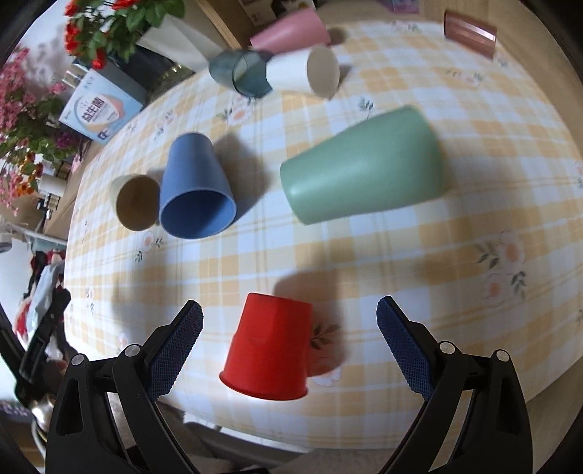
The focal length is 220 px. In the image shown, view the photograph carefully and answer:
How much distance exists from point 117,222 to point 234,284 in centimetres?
28.6

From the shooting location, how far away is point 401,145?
0.365 ft

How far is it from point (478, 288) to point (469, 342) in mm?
44

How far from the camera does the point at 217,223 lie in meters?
0.222

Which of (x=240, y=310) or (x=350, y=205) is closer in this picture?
(x=350, y=205)

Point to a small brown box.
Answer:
(470, 31)

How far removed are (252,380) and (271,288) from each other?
0.087 metres

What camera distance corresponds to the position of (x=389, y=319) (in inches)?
3.67

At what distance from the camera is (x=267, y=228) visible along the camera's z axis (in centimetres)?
20.5

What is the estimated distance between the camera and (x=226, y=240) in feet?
0.717

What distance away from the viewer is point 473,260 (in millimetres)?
135

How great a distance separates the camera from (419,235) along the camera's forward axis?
0.158m

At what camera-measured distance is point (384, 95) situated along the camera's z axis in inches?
7.64

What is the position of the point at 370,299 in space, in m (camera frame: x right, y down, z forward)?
(0.064, 0.044, 0.162)

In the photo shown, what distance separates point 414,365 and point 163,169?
14.34 inches

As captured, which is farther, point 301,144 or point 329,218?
point 301,144

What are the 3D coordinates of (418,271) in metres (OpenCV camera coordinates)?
(0.101, 0.022, 0.152)

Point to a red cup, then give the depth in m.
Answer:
(269, 345), 0.127 m

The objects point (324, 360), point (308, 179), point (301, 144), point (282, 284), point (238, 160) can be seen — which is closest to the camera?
point (308, 179)

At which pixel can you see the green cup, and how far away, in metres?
[364, 170], 0.126 metres
